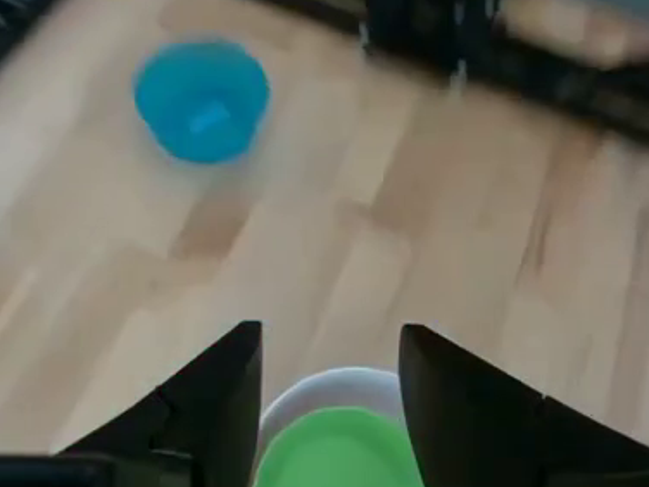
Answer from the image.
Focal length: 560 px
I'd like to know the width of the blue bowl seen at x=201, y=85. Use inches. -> My estimate is 4.6 inches.
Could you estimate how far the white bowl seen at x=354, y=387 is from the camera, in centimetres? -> Its depth is about 37.0 centimetres.
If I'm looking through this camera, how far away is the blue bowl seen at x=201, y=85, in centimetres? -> Roughly 53.1 centimetres.
